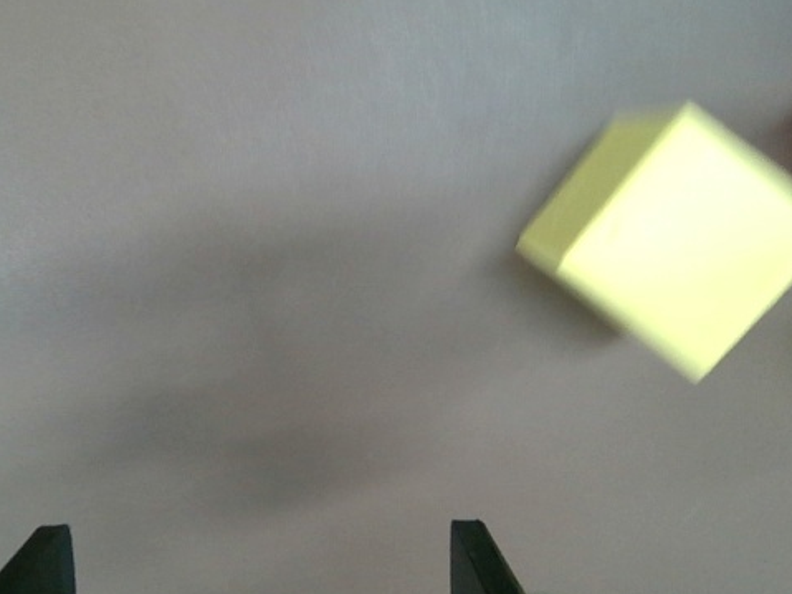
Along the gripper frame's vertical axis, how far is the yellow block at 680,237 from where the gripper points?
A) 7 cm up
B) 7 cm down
A
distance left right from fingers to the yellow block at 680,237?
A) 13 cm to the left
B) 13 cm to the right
B
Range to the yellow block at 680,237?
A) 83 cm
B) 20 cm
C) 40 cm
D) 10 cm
B
